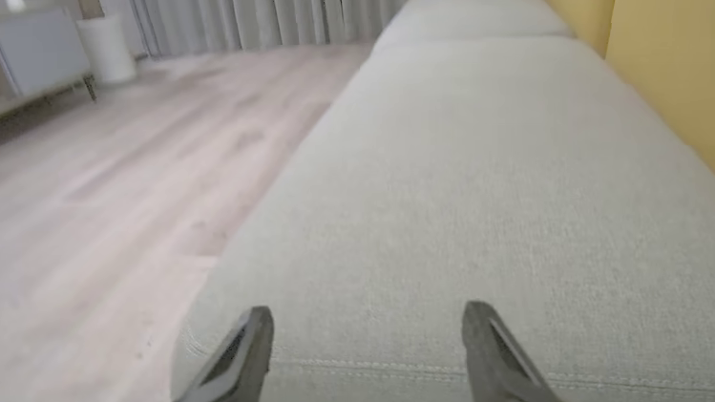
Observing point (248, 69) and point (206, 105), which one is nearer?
point (206, 105)

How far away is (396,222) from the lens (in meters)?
0.458

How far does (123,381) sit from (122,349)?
94mm

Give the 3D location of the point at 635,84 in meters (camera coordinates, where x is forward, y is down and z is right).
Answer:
(0.950, -0.223, 0.536)

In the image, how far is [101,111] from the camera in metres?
2.526

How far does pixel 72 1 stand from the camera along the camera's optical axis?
9.894 feet

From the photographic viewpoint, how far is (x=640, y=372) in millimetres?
306

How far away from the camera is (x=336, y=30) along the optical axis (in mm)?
3433

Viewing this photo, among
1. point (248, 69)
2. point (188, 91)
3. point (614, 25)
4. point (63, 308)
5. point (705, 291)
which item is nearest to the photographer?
point (705, 291)

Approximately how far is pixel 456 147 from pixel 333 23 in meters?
3.044

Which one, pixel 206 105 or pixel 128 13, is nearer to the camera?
pixel 206 105

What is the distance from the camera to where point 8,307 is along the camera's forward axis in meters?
1.052

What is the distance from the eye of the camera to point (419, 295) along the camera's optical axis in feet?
1.229

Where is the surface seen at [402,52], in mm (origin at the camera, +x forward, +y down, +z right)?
(1158, -335, 103)

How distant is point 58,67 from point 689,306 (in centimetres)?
287.0

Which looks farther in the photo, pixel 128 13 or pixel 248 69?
pixel 128 13

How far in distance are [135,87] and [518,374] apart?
10.583 ft

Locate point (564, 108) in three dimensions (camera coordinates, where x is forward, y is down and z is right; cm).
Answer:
(69.9, -13.0, 29.4)

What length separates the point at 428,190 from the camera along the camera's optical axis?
50.4 centimetres

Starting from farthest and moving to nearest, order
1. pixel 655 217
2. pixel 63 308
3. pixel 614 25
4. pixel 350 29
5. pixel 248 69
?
pixel 350 29 → pixel 248 69 → pixel 614 25 → pixel 63 308 → pixel 655 217

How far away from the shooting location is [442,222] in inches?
17.63

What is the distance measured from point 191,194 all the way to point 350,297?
1217 mm

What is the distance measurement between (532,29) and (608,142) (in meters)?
0.824
